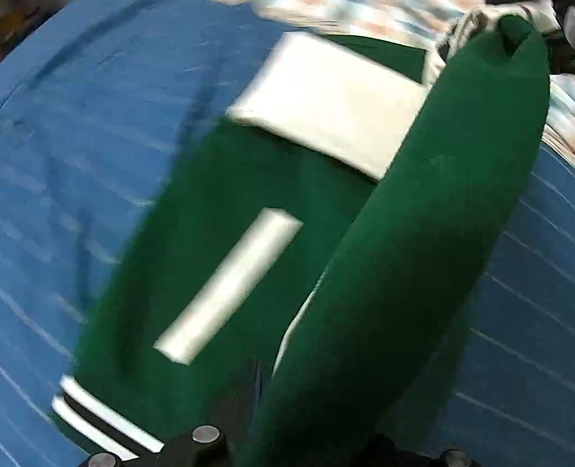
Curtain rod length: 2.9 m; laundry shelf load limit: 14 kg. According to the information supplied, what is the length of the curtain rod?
2.9 m

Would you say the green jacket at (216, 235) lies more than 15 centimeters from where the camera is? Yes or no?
yes

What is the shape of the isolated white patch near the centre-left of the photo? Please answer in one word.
Rectangular

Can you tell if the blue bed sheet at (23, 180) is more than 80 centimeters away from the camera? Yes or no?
no

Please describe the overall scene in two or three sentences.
A dark green garment with white sections lies over a blue patterned fabric. Part of the garment is raised towards the upper right and hangs across the view in a large fold. Parts of dark equipment are visible along the bottom edge.

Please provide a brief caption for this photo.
Green and white garment over blue fabric

